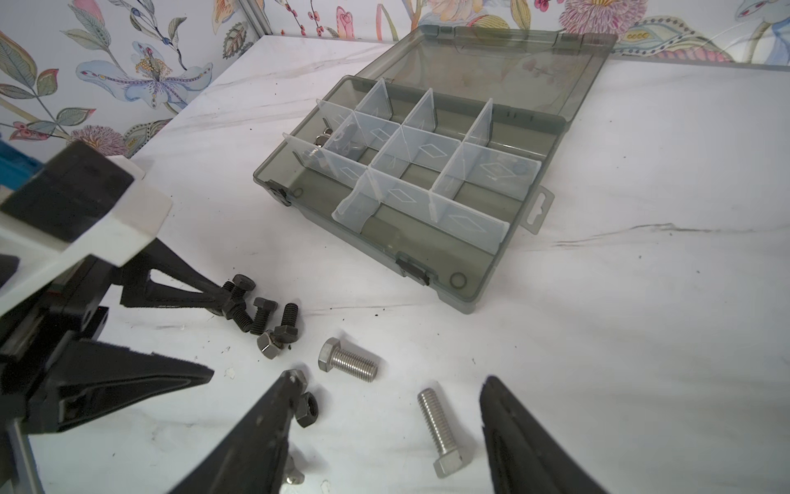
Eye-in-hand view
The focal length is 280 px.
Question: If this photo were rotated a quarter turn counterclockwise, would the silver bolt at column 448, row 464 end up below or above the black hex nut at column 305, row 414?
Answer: Above.

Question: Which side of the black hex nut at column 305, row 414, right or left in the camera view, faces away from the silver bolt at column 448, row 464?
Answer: Left.

